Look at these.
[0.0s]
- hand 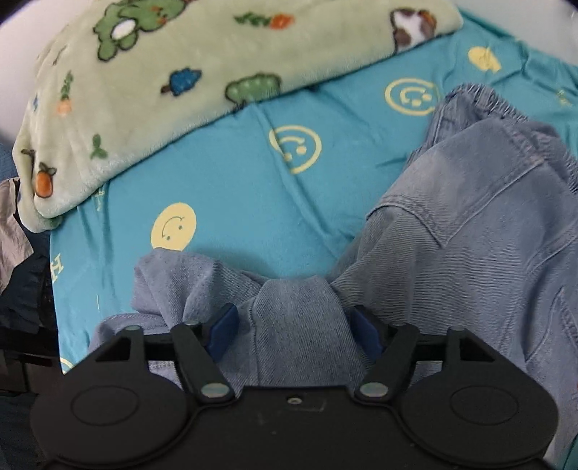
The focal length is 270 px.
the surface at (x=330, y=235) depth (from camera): 22.8 cm
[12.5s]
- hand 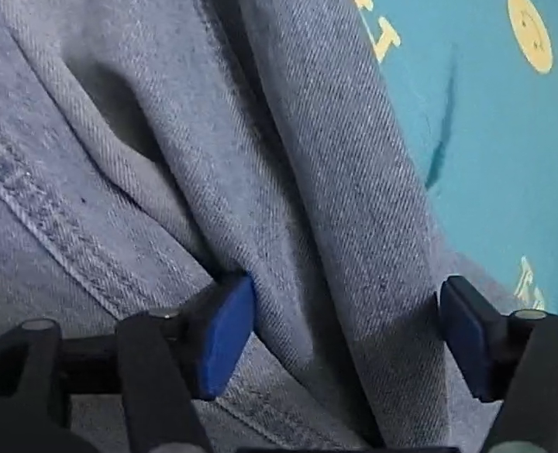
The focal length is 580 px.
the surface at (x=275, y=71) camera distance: 13.6 cm
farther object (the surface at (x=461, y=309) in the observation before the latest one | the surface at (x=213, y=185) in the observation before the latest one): The surface at (x=213, y=185) in the observation before the latest one
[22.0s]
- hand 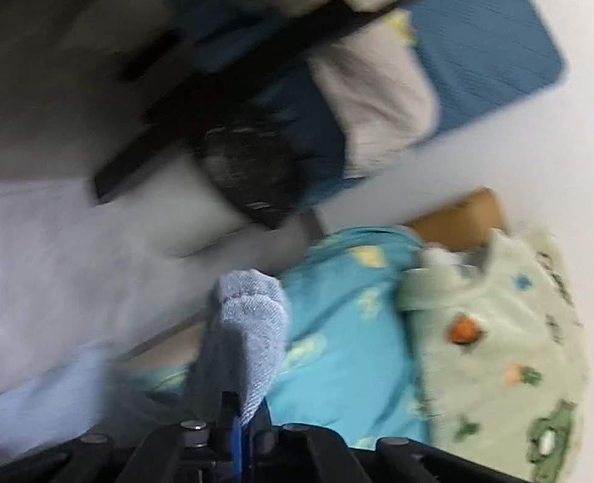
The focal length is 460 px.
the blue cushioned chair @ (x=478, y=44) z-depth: 95.0 cm
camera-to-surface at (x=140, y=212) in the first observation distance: 30.6 cm
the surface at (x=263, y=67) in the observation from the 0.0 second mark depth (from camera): 29.0 cm
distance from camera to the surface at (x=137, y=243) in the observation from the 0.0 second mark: 29.1 cm
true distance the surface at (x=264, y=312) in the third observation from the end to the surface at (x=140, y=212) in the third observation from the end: 26.9 cm
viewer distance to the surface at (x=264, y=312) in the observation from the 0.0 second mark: 12.7 cm
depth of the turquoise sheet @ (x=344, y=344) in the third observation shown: 46.9 cm
